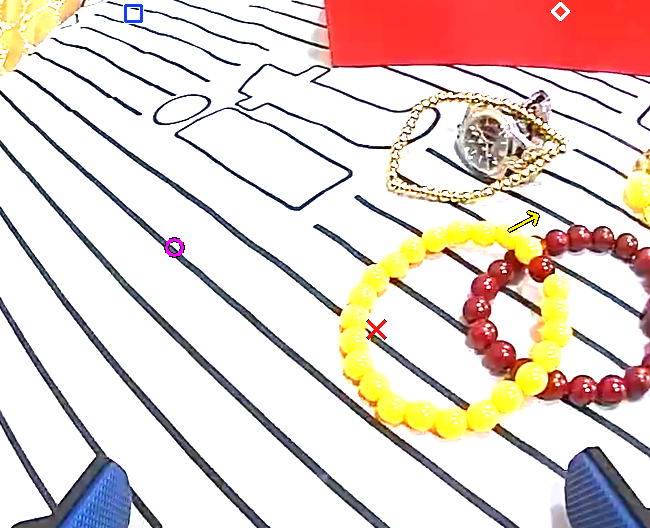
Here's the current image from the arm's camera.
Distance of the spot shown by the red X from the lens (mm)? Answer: 154 mm.
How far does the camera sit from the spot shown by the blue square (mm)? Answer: 349 mm.
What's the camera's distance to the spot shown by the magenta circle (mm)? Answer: 184 mm.
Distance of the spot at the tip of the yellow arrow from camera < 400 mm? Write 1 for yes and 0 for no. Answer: 1
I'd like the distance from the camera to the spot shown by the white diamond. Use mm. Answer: 219 mm.
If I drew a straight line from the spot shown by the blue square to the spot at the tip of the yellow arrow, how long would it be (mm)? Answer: 303 mm.
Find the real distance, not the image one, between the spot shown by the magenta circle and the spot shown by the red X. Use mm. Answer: 73 mm.
